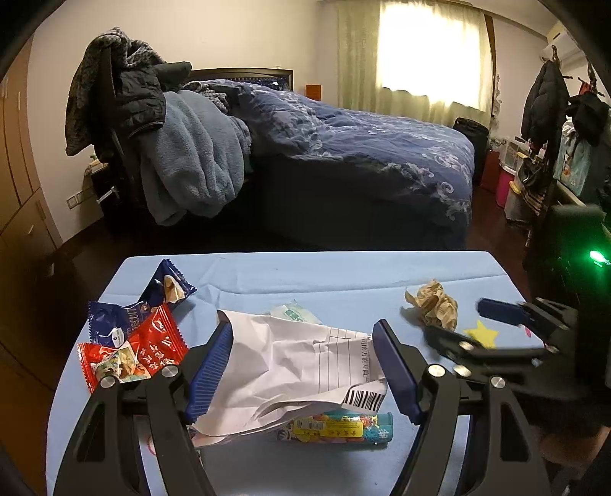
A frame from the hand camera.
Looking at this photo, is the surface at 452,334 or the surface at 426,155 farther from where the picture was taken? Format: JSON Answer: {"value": "surface at 426,155"}
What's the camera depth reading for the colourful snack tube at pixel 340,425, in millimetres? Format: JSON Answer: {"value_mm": 125}
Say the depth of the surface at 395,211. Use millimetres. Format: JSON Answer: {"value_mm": 511}
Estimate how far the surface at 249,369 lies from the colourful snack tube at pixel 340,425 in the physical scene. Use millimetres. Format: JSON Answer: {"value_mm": 75}
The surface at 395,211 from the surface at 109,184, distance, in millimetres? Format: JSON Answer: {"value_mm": 1606}
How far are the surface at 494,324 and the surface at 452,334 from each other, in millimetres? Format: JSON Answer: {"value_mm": 126}
